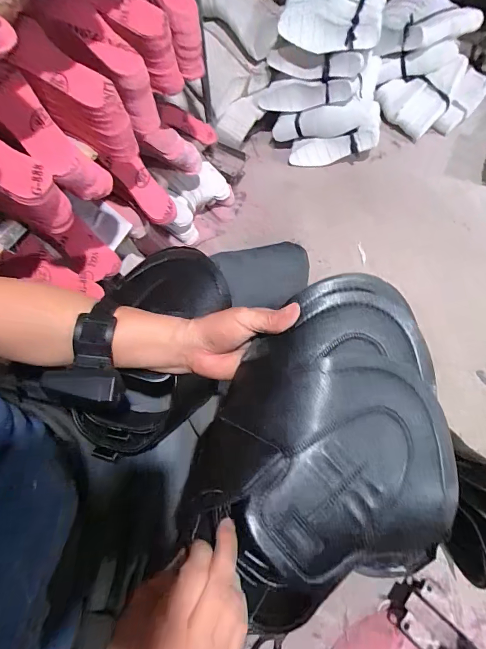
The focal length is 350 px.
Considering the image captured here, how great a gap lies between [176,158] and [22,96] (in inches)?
12.77

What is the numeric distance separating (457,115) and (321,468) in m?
1.410

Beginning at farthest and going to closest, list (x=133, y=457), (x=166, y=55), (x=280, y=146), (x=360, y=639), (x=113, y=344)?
(x=280, y=146), (x=360, y=639), (x=166, y=55), (x=133, y=457), (x=113, y=344)

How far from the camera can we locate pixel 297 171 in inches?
44.72

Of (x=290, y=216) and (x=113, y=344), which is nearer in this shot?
(x=113, y=344)

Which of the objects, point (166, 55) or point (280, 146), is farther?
point (280, 146)

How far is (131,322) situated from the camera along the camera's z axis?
0.351m

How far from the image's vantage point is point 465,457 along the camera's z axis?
0.692 metres

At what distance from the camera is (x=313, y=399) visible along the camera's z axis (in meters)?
0.279

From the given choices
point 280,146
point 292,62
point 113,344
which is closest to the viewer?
point 113,344

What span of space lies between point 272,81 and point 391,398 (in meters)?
1.072

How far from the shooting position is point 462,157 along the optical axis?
1.243 m

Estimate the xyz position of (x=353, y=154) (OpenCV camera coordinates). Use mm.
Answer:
(366, -565, 1116)

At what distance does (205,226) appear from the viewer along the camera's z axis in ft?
3.543

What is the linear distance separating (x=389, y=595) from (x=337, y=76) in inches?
50.07

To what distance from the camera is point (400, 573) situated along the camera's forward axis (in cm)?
72.4

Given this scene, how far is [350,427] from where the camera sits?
0.910ft

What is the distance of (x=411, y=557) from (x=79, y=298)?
778mm

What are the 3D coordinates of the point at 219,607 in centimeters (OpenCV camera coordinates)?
(-1.6, 19.7, 25.6)

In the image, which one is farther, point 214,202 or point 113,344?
point 214,202

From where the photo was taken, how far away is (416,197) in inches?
43.84

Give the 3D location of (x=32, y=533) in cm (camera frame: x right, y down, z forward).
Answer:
(-15.7, 15.5, 27.3)

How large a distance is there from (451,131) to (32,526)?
1.546 meters
